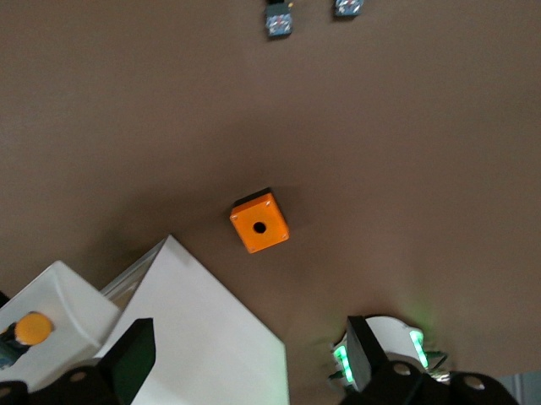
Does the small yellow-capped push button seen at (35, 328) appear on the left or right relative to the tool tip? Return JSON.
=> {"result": "left"}
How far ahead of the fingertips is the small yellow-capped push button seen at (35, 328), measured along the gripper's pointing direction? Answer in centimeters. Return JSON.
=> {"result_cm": 22.8}
